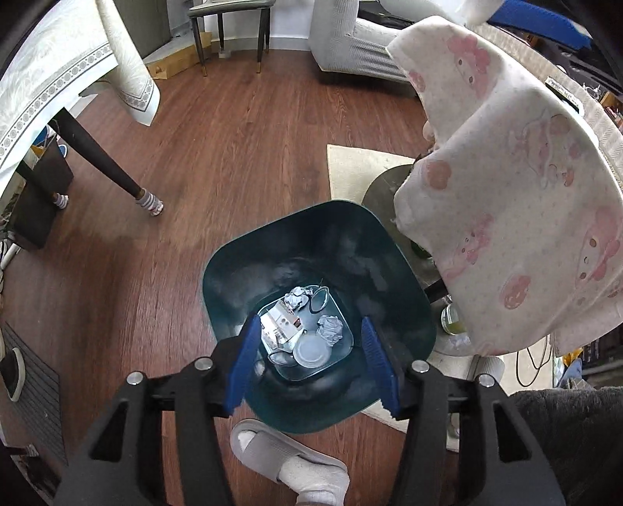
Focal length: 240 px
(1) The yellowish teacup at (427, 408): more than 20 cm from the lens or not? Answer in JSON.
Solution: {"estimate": null}
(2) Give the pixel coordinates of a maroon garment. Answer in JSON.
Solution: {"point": null}
